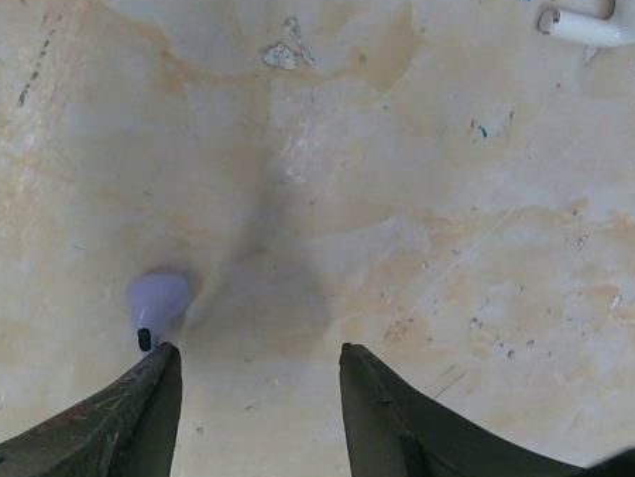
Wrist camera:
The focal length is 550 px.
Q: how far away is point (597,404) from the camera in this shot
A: Around 8 in.
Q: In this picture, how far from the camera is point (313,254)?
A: The camera is 6 in from point (313,254).
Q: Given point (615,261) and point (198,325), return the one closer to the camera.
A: Looks like point (198,325).
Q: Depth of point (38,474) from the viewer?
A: Point (38,474) sits about 2 in away.
